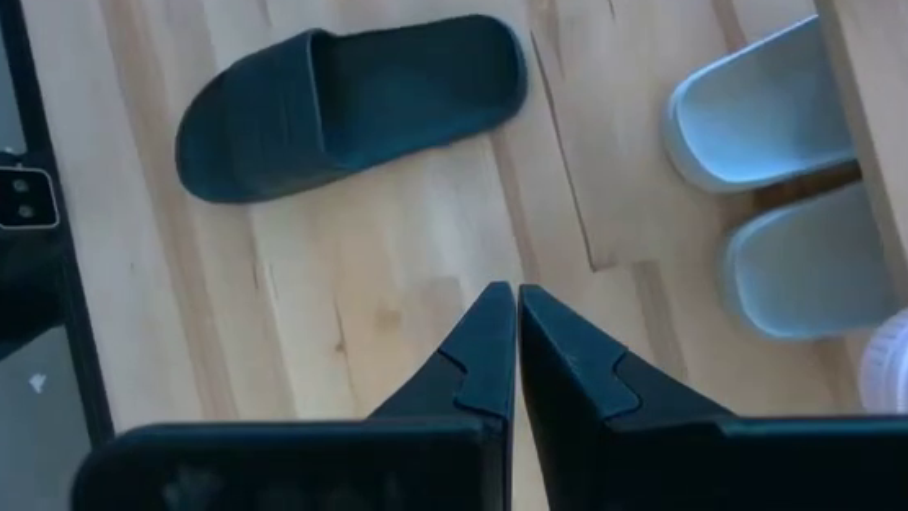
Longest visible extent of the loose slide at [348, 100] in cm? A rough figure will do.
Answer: 24 centimetres
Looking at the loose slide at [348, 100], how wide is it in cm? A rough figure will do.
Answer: 9 centimetres
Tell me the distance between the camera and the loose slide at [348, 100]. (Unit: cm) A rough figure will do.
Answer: 34 centimetres
